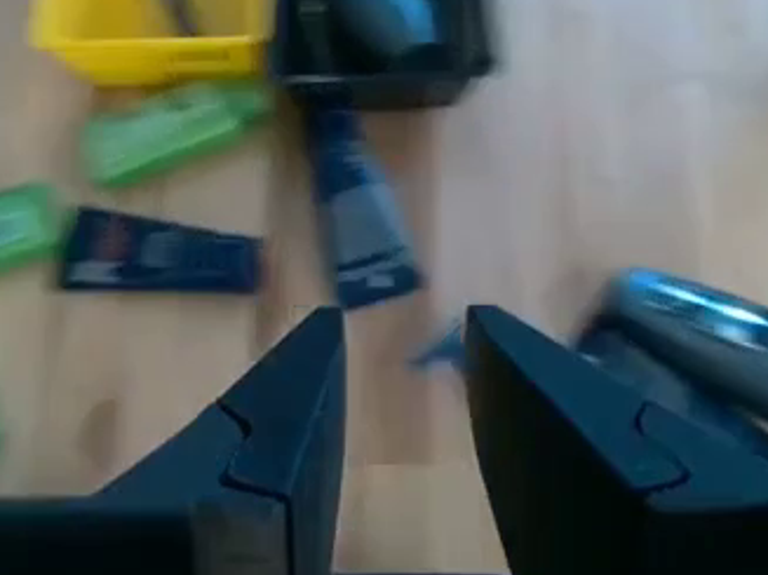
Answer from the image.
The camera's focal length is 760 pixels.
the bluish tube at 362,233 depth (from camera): 36.8 cm
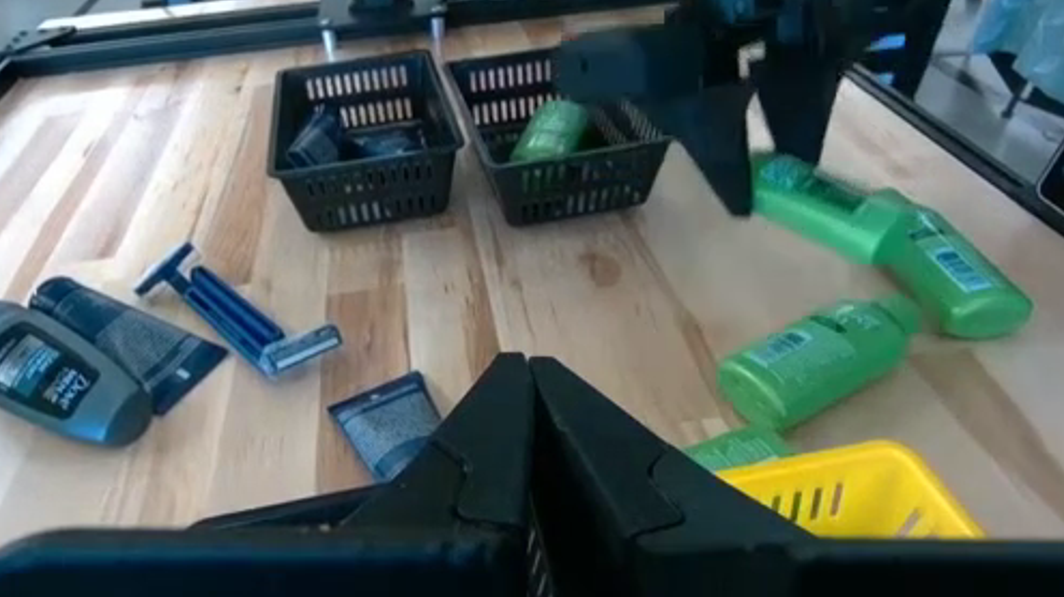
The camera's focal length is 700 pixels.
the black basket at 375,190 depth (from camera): 40.7 cm
